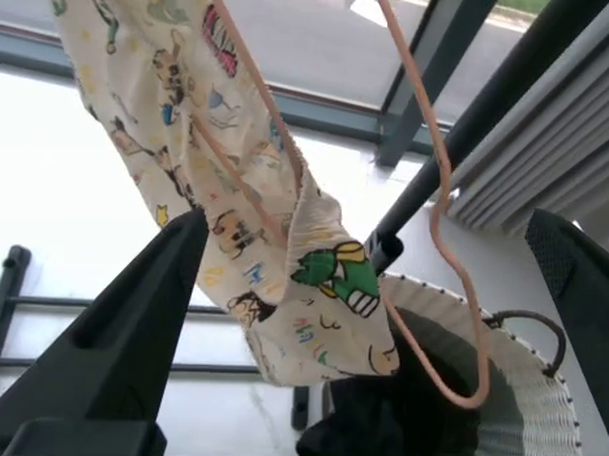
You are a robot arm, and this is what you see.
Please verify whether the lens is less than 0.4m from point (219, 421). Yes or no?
No.
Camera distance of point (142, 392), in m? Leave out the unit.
0.137
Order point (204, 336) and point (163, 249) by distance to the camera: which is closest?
point (163, 249)
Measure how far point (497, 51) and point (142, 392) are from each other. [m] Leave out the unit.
1.164
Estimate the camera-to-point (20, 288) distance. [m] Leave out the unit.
0.973
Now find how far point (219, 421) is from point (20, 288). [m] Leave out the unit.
0.535
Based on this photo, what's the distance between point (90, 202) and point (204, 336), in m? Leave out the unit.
0.428
